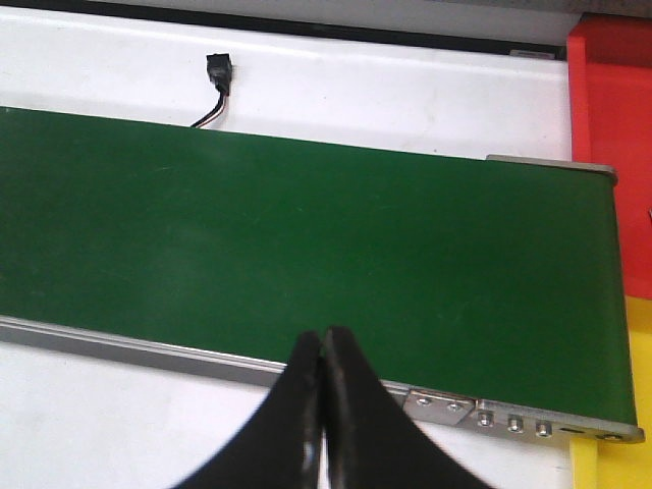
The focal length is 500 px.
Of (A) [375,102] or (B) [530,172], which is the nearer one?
(B) [530,172]

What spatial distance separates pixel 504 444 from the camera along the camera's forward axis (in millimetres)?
303

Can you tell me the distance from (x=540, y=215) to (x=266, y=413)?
262 millimetres

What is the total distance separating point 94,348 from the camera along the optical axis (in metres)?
0.30

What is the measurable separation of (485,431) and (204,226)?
21.0 cm

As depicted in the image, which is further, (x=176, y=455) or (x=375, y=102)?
(x=375, y=102)

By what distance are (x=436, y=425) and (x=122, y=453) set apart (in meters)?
0.19

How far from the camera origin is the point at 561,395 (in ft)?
0.82

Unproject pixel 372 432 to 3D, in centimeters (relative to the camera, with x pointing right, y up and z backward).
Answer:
(0.7, -2.9, -7.3)

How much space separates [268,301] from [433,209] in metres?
0.11

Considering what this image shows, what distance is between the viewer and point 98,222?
1.027 feet

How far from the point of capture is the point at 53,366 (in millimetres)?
343

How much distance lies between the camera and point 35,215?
31.9 centimetres

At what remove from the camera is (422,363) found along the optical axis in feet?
0.86

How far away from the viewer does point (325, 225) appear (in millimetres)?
303

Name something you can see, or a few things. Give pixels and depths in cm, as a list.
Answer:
- yellow tray (611, 464): 29.3 cm
- red tray (611, 93): 42.7 cm

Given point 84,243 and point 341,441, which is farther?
point 84,243

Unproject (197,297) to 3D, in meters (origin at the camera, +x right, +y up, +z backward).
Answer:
(-0.071, -0.037, -0.286)
